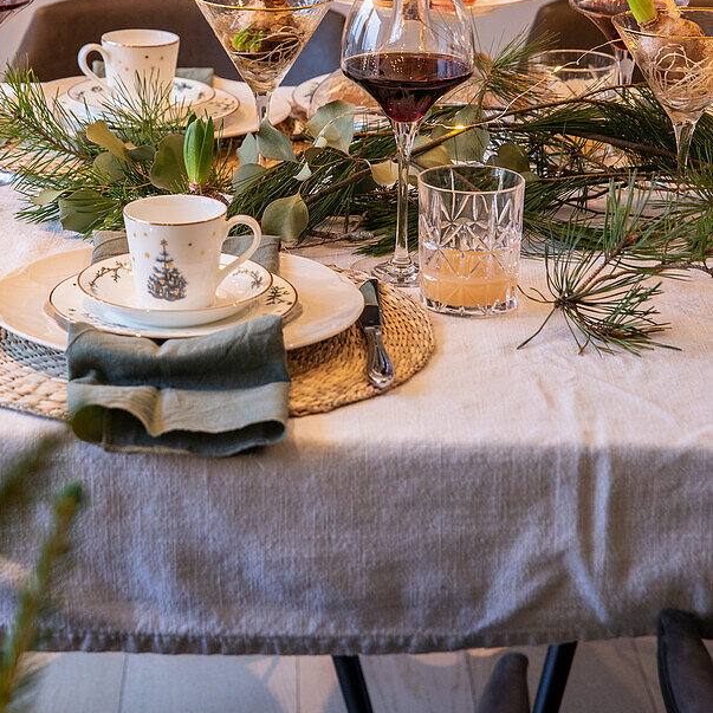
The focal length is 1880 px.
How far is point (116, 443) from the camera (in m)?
1.25
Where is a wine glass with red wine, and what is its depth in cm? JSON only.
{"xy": [406, 73], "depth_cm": 150.9}
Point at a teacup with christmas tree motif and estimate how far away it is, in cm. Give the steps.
Pixel: (181, 250)
Edges: (134, 293), (225, 208)
Size in the image = sqrt((225 - 134)^2 + (293 - 208)^2) = 125 px
Physical size ≈ 8.8 cm
Distance = focal length * physical size / size in the image = 1880 * 8.8 / 125 = 132.4 cm
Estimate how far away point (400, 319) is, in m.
1.42
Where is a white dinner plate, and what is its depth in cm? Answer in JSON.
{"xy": [53, 270], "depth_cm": 145.6}
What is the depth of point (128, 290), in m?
1.38
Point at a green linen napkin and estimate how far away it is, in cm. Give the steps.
Pixel: (180, 380)
Edges: (67, 386), (286, 375)
Size in the image = sqrt((286 - 67)^2 + (386 - 375)^2) = 219 px
Physical size ≈ 14.8 cm
Distance = focal length * physical size / size in the image = 1880 * 14.8 / 219 = 127.1 cm
